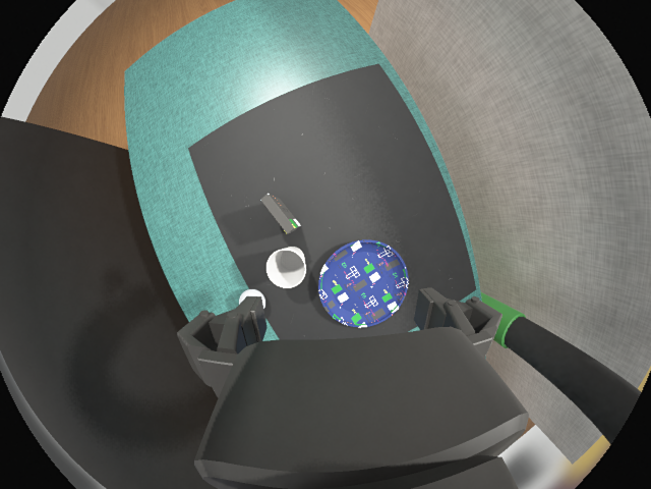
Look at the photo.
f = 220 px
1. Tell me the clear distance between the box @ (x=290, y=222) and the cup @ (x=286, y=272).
18 millimetres
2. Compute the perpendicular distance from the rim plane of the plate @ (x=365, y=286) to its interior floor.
11 millimetres
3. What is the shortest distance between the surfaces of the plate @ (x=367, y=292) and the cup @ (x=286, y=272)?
26 millimetres
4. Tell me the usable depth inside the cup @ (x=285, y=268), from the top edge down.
62 millimetres
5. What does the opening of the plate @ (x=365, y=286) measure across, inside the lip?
129 millimetres
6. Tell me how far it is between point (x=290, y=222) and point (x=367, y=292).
167 millimetres
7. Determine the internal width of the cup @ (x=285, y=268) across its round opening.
45 millimetres
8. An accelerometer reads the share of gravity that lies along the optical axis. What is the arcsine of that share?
83°
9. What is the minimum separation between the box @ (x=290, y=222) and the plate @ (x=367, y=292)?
59 millimetres
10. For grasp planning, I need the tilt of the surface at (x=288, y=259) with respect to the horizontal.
1°
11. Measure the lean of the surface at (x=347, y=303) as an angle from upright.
90°
